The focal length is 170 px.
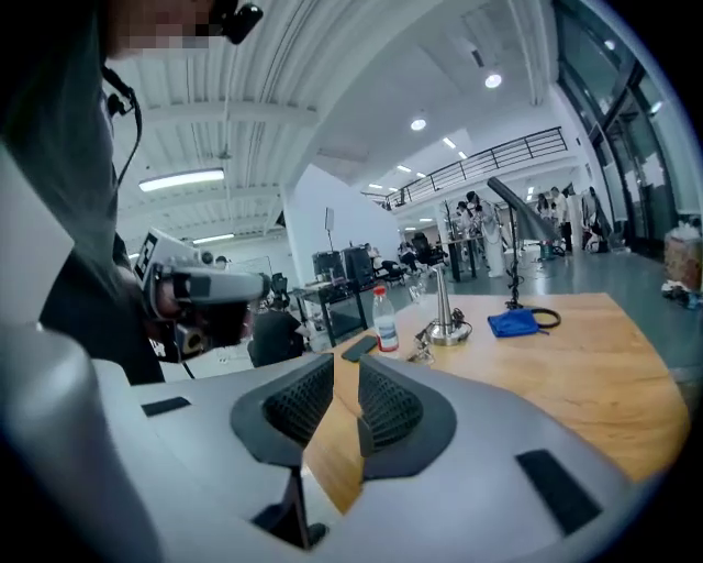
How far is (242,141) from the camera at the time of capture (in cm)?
158.9

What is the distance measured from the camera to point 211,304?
12.6 centimetres

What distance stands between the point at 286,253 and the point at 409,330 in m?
4.84

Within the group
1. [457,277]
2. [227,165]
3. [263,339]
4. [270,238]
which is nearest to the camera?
[263,339]

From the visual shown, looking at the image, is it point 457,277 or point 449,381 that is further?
point 457,277

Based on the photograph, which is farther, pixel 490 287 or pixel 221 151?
pixel 490 287

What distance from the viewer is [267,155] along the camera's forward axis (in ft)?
6.85

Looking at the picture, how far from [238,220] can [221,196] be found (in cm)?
154.8

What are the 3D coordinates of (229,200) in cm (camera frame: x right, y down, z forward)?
(-247.1, -156.6, 272.8)

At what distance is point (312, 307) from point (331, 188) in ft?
9.25

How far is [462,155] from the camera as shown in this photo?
3923 mm

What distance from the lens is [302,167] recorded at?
2.35m

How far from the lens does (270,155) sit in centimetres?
212.0

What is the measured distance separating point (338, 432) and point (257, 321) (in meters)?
1.54

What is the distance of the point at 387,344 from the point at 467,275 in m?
3.43

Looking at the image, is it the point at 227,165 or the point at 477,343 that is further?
the point at 227,165

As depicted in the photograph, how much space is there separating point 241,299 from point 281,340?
162.1 cm

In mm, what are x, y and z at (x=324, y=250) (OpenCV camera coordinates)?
(-586, -613, 3577)

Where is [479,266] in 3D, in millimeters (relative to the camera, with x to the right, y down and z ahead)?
(2890, -258, 3193)

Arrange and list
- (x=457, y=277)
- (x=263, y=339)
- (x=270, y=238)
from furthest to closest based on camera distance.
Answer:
(x=270, y=238) > (x=457, y=277) > (x=263, y=339)

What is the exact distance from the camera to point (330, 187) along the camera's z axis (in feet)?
12.12

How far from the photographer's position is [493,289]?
1.94 m

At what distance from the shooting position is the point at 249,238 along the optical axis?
4.45 meters
